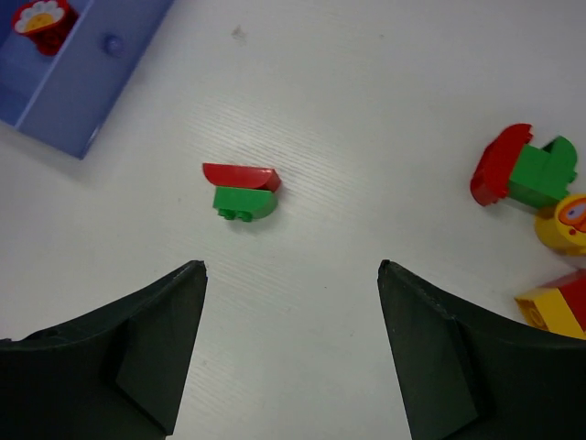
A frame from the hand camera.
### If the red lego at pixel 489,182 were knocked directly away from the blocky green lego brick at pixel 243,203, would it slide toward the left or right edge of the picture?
right

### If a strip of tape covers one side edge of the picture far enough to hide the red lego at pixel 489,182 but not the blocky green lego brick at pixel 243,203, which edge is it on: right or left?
right

